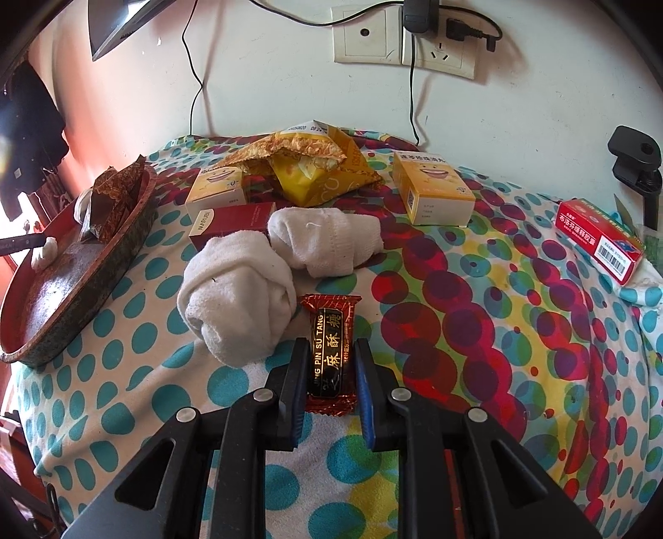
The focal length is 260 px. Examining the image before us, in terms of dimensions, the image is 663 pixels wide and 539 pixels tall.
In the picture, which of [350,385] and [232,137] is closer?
[350,385]

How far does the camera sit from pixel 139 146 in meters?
0.489

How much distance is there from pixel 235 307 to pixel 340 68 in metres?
0.318

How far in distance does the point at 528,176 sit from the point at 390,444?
0.347m

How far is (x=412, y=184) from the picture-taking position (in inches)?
7.13

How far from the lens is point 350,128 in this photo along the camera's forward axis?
0.304 m

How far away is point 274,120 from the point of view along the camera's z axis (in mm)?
333

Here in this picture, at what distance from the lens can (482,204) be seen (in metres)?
0.214

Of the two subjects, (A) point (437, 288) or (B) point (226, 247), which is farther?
(A) point (437, 288)

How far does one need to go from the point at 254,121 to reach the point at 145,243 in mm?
271

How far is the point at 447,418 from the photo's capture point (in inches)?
2.74

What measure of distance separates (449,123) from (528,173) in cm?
12.2

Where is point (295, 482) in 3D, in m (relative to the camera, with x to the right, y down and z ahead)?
(-0.016, 0.091, 0.089)

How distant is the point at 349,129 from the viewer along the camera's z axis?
11.96 inches

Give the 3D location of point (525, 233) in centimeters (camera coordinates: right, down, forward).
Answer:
(18.2, -4.6, 18.5)

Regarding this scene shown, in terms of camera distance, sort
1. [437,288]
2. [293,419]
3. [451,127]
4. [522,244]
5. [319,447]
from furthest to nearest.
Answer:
1. [451,127]
2. [522,244]
3. [437,288]
4. [319,447]
5. [293,419]

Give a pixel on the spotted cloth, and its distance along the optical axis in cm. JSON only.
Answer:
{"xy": [477, 331], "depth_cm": 13.2}

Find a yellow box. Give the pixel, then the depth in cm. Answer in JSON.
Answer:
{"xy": [218, 186], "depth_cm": 18.7}

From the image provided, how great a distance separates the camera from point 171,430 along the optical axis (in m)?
0.057
